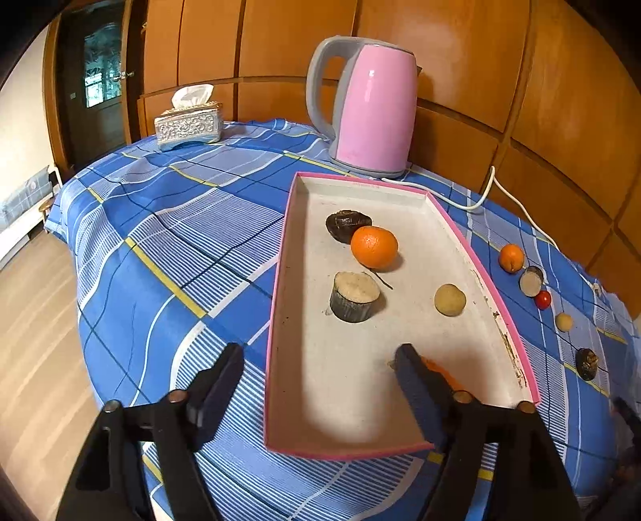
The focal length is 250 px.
[INFO] measured depth of the pink tray near column 281, row 281: 16.8 centimetres
[INFO] depth reading for pixel column 285, row 259: 19.8 centimetres
[INFO] the tan ball near column 450, row 299 distance to camera: 17.7 centimetres
[INFO] the dark fruit near column 347, row 225 depth from viewpoint: 21.9 centimetres
